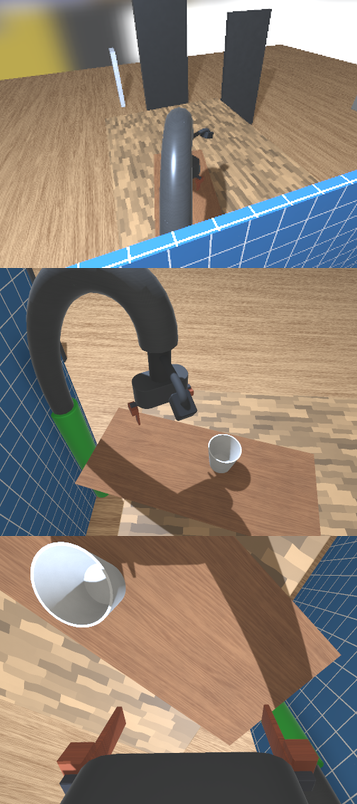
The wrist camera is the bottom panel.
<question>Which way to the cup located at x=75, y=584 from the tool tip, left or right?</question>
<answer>Left, I think.</answer>
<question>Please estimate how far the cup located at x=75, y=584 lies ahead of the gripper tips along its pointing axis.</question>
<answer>6.6 inches ahead.</answer>
